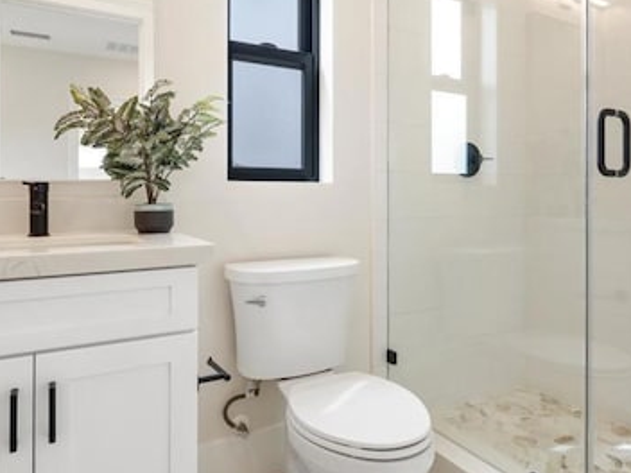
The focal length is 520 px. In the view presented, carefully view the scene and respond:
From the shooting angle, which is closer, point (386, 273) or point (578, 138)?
point (578, 138)

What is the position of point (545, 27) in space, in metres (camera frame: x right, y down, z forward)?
(0.89, -0.80, 1.86)

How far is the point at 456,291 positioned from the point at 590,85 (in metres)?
0.92

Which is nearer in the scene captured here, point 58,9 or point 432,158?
point 58,9

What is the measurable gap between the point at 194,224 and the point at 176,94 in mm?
419

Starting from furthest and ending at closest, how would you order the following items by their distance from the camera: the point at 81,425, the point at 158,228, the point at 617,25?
the point at 617,25
the point at 158,228
the point at 81,425

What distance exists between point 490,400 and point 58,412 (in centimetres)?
152

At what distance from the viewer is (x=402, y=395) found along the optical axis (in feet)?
4.82

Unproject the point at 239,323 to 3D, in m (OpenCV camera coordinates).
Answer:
(-0.23, 0.26, 1.70)

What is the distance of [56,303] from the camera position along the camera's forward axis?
1081 mm

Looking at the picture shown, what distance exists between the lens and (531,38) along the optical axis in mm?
1922

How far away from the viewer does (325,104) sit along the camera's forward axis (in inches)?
76.8

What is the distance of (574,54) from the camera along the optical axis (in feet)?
5.71

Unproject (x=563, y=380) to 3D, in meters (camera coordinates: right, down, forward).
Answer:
(0.90, 0.52, 1.86)

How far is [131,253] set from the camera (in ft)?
3.70

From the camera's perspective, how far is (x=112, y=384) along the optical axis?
1136 millimetres

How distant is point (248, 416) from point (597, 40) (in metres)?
1.91

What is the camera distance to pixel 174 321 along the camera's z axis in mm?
1189

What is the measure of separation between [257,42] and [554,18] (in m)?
1.12

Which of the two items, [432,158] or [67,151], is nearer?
[67,151]

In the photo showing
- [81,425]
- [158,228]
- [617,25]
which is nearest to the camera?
[81,425]

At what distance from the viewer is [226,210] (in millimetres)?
1765

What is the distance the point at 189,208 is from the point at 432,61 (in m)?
1.10
